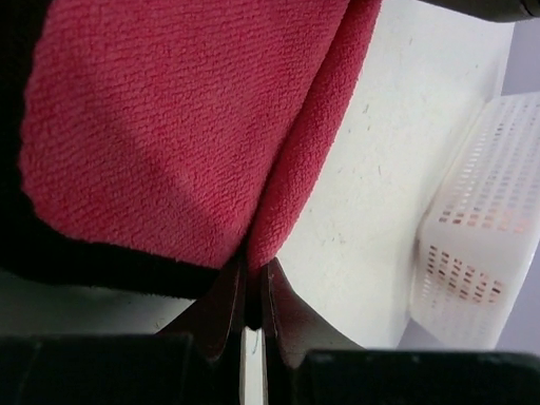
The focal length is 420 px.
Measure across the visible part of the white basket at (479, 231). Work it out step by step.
Actual span ≈ 33.2 cm
Opposite edges: (441, 340), (529, 93)
Apparent span = √((529 − 441)² + (340 − 93)²) = 262 px
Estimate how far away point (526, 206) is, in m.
0.391
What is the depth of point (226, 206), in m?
0.131
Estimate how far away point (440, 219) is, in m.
0.432
